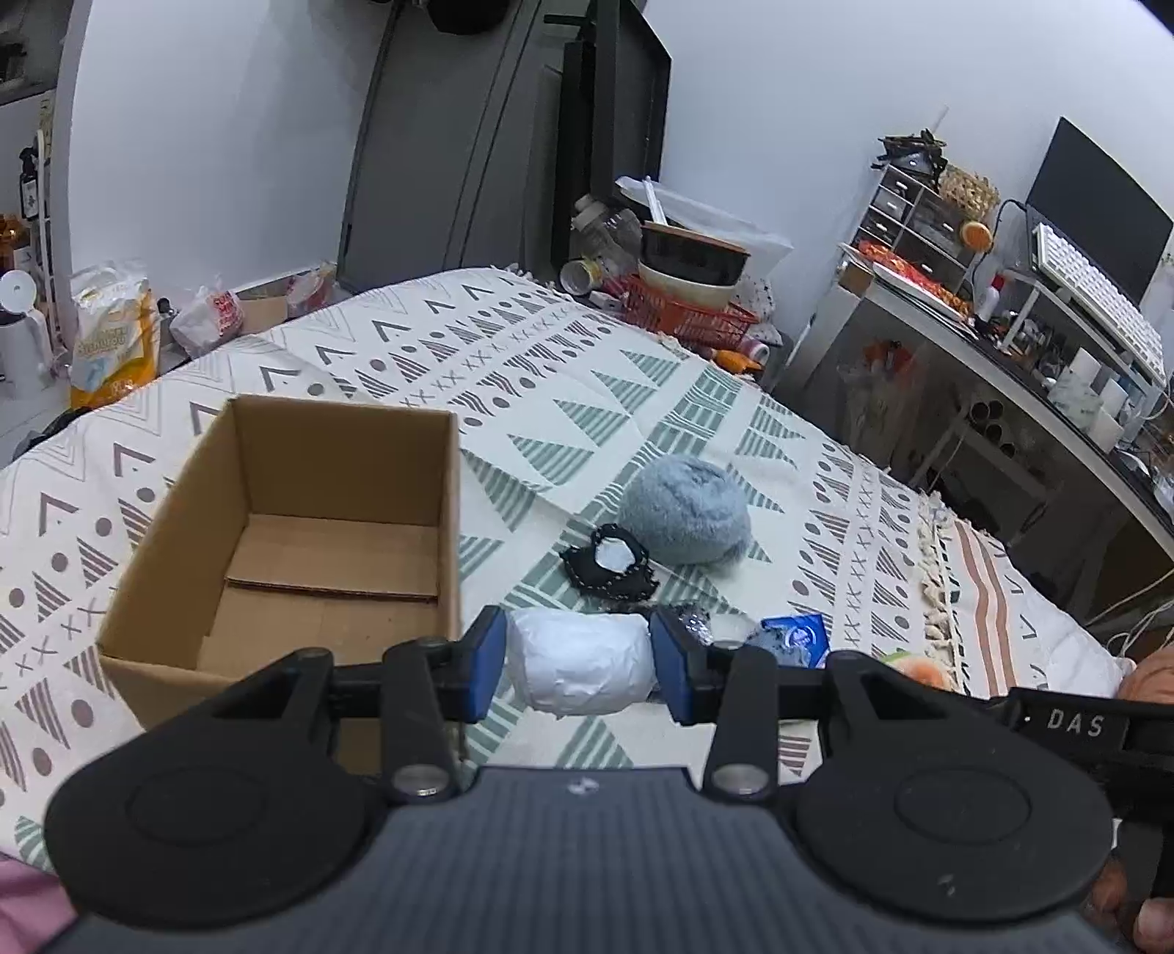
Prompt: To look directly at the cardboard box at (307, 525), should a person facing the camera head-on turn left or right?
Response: right

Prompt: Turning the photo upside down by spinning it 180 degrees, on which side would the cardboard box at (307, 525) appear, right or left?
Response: right

